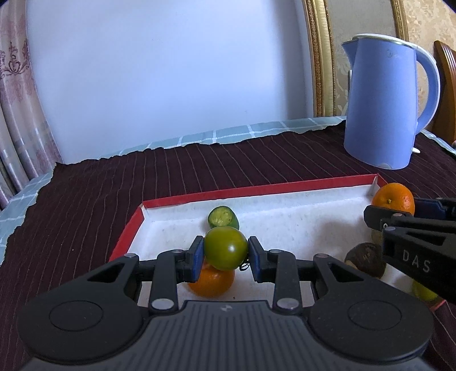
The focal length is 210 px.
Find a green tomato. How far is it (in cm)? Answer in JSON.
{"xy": [225, 245], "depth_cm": 13.5}
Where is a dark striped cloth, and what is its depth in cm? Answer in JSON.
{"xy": [68, 233], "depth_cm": 27.9}
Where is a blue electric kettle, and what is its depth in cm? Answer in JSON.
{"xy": [384, 123], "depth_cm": 27.0}
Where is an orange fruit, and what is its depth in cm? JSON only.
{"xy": [395, 196], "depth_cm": 13.5}
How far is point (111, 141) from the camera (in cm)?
84.4
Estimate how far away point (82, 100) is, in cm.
72.8
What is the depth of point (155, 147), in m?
0.520
